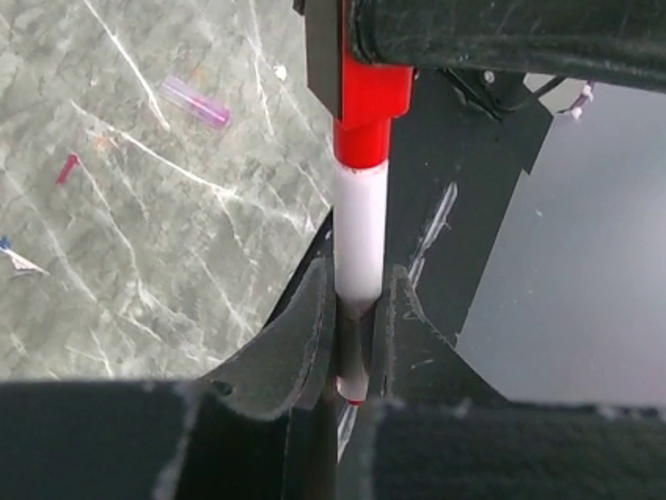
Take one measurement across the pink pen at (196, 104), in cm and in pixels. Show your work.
Real size: about 4.0 cm
Endpoints: (162, 83), (226, 122)
Size in the image = sqrt((226 - 162)^2 + (122 - 83)^2) = 75 px
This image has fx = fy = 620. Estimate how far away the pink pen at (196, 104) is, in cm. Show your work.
Depth = focal length * real size / size in the image = 620 * 4.0 / 75 = 33.1 cm
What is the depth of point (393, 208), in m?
0.404
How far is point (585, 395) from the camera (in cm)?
47.1
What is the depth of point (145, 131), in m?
0.327
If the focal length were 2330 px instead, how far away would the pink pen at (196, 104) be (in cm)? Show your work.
Depth = focal length * real size / size in the image = 2330 * 4.0 / 75 = 124.3 cm
